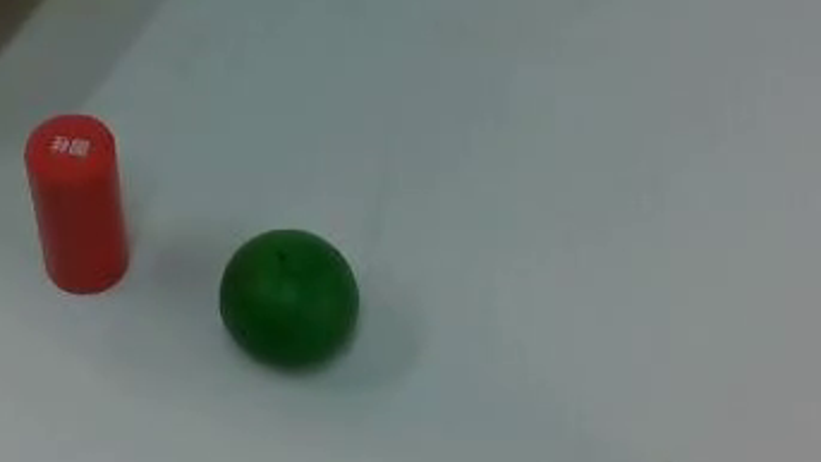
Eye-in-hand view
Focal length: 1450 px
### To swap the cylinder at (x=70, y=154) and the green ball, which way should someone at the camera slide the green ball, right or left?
Left.

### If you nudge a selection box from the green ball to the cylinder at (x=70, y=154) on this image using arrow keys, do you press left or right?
Left.

